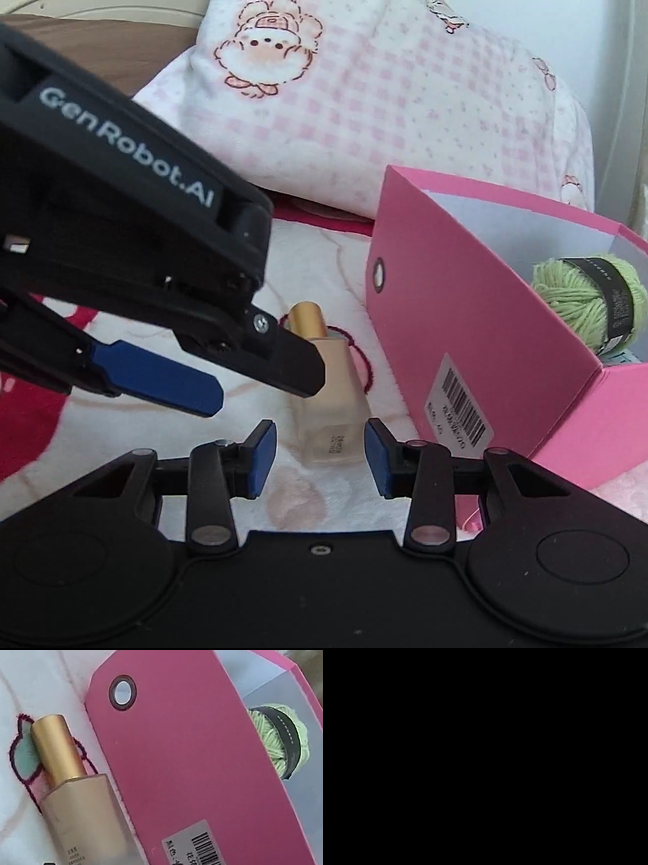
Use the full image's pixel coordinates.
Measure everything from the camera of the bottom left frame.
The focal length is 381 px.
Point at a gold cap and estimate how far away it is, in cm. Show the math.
Position in the image: (58, 748)
Opposite edges: (39, 756), (74, 743)
Apparent size = √((74 - 39)² + (756 - 743)²) = 37 px
True size ≈ 2.2 cm
Distance = focal length · true size / apparent size = 381 · 2.2 / 37 = 22.7 cm
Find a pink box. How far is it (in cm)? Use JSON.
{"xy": [185, 786], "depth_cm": 23.2}
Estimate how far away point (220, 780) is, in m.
0.215
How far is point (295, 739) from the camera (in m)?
0.322
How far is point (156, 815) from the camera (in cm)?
25.1
